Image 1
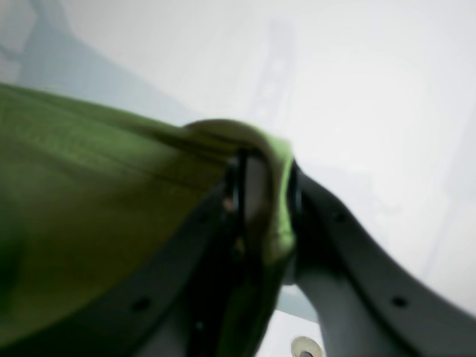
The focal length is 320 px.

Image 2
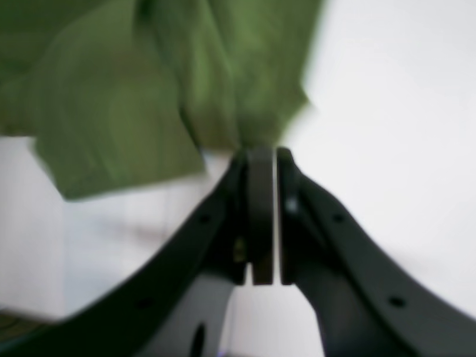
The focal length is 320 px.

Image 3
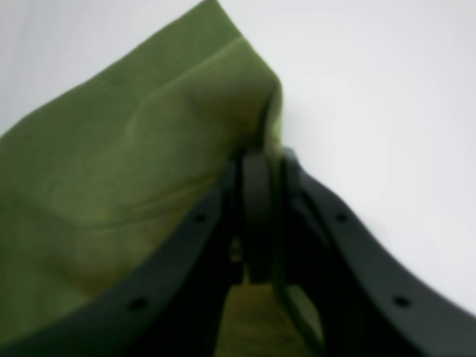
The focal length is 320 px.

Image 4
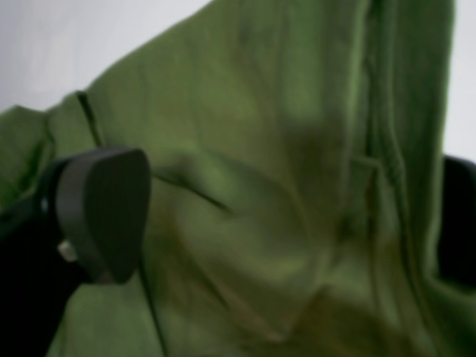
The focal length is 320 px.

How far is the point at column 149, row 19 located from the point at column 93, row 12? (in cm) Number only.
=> 7.5
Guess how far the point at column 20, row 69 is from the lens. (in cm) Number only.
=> 35.2
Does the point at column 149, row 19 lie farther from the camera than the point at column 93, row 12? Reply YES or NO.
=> NO.
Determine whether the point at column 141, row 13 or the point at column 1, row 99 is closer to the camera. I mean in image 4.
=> point at column 141, row 13
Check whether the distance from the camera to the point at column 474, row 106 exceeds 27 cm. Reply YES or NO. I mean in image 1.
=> YES.
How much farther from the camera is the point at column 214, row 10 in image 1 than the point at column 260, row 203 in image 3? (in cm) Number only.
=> 44.6
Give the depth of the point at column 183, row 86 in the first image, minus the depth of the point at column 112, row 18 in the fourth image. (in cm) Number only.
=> 33.9
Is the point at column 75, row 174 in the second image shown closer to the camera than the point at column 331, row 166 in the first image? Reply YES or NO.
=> YES.
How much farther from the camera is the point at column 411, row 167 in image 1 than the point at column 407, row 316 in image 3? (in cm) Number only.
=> 54.4
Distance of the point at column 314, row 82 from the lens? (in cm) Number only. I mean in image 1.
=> 55.2
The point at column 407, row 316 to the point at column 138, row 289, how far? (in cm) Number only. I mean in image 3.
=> 4.8
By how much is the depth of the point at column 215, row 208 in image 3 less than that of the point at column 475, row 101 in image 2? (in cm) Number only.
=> 7.6
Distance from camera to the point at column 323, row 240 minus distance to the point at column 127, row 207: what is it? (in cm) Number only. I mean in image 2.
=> -21.3
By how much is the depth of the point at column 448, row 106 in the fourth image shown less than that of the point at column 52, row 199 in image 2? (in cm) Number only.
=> 24.8
